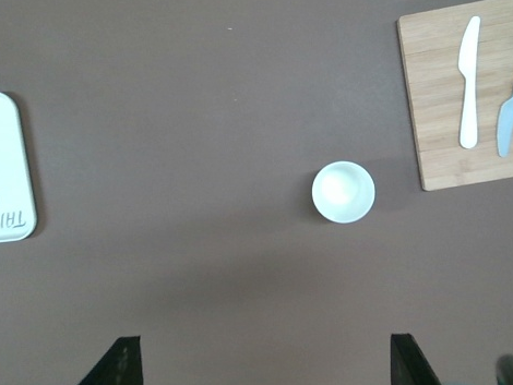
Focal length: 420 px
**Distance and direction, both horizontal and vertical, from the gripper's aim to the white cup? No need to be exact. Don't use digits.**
eight centimetres right, one centimetre up

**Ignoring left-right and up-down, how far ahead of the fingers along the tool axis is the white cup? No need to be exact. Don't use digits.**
forty-one centimetres

